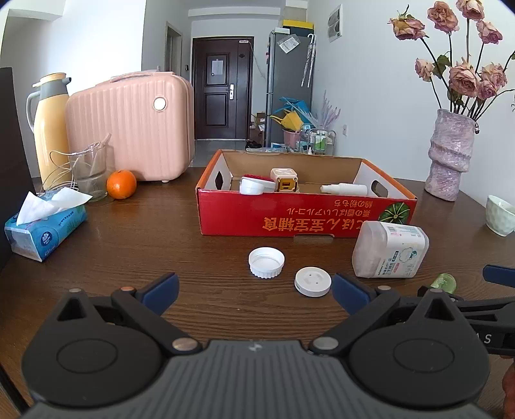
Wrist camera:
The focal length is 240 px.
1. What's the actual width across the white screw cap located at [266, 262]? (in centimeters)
4.0
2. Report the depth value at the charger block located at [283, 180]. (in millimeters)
401
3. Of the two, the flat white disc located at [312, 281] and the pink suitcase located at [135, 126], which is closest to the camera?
flat white disc
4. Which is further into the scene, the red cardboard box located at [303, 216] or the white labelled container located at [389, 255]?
red cardboard box
